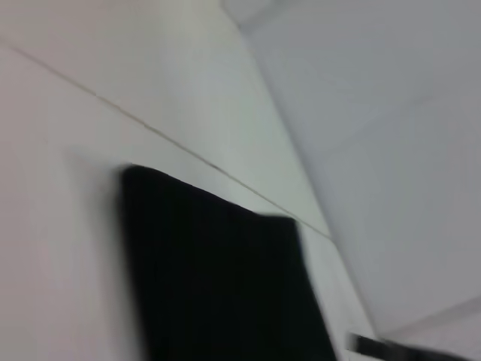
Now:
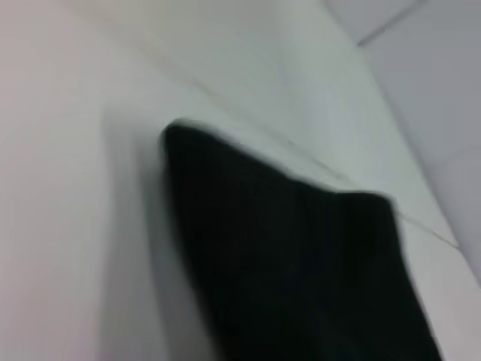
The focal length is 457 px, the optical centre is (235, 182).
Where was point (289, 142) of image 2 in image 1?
[161, 131]
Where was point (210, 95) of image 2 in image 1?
[66, 75]
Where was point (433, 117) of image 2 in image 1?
[316, 113]
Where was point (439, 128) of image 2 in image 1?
[320, 123]
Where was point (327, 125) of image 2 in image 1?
[207, 115]
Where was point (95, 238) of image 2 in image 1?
out of view
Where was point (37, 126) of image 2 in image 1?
out of view
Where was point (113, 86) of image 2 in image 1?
out of view
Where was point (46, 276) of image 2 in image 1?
out of view
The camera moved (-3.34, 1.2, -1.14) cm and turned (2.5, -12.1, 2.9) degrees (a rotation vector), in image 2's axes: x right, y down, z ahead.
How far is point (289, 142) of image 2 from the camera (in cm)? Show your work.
Same point in image 1: (161, 131)
Lens distortion: small
Without the rotation = (161, 131) rotated by (-2.5, 12.1, -2.9) degrees = (256, 153)
Disparity in x = 256 − 289 = -33 px
Pixels from centre = 256 − 235 = 21 px
Depth = (focal length × move right − pixels from centre × move ahead) ÷ disparity = (457 × (-3.34) − 21 × (-1.14)) ÷ (-33) = (-1526.38 − (-23.94)) ÷ (-33) = -1502.44 ÷ (-33) = 45.5 cm
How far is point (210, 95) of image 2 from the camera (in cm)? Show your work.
Same point in image 1: (66, 75)
Lens distortion: small
Without the rotation = (66, 75) rotated by (-2.5, 12.1, -2.9) degrees = (166, 107)
Disparity in x = 166 − 210 = -44 px
Pixels from centre = 166 − 235 = -69 px
Depth = (focal length × move right − pixels from centre × move ahead) ÷ disparity = (457 × (-3.34) − (-69) × (-1.14)) ÷ (-44) = (-1526.38 − 78.66) ÷ (-44) = -1605.04 ÷ (-44) = 36.5 cm
